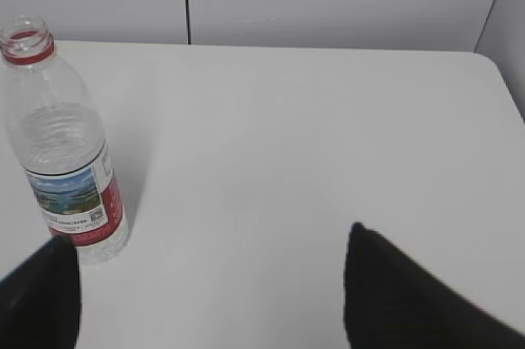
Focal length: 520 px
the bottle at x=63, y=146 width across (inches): 2.4
